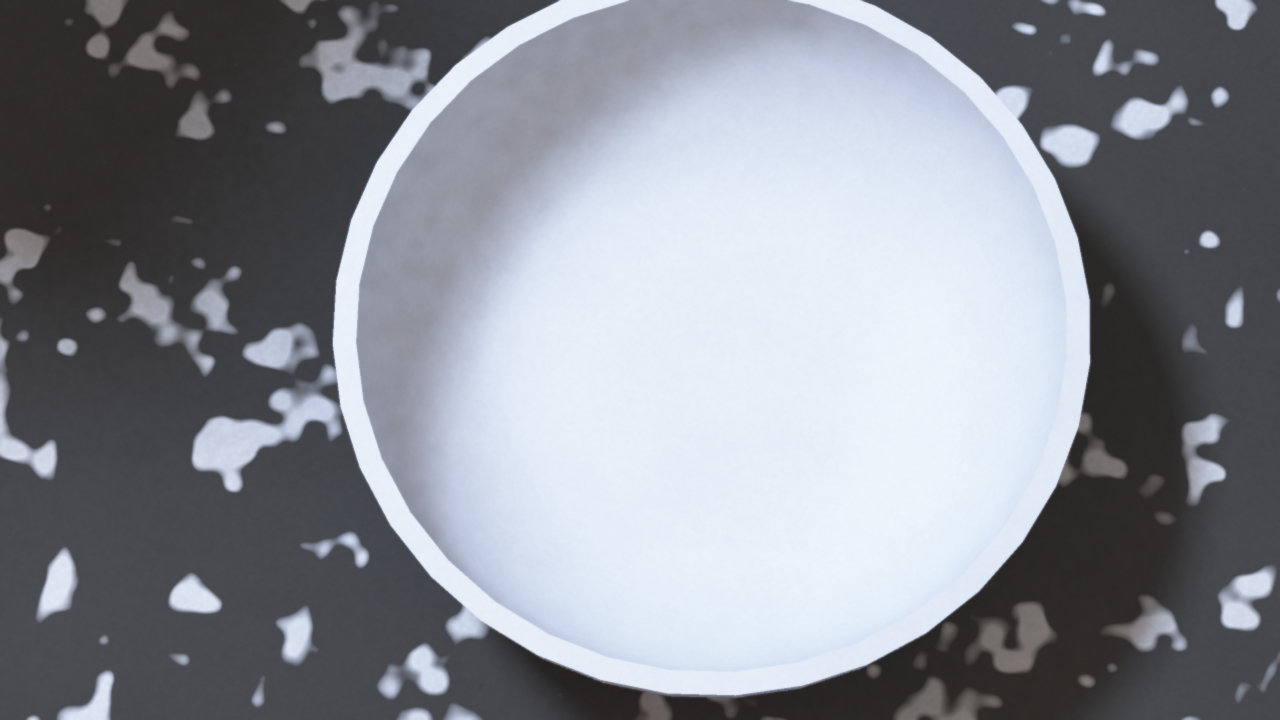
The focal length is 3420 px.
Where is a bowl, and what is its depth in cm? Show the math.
Position in the image: (711, 338)
Opposite edges: (333, 349), (1089, 349)
Size in the image = 1089 - 333 = 756 px
True size ≈ 9.8 cm
Distance = focal length · true size / size in the image = 3420 · 9.8 / 756 = 44.3 cm
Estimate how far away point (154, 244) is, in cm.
48.2
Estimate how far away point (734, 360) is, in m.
0.471
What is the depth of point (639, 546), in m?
0.464
